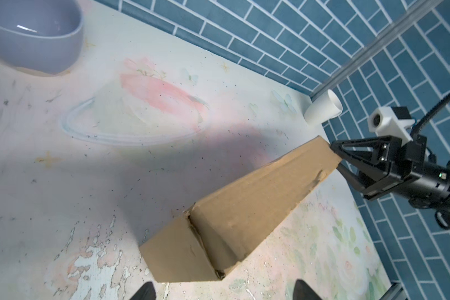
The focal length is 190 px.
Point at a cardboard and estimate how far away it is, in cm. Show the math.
Pixel: (197, 249)
Endpoints: (223, 187), (263, 239)
Apparent size = sqrt((263 - 223)**2 + (239 - 187)**2) = 66 px
True size ~ 4.6 cm
Depth = focal length * true size / apparent size = 190 * 4.6 / 66 = 13.2 cm
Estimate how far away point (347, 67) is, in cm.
72.8
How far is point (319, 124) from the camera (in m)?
0.758
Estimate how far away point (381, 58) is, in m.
0.656
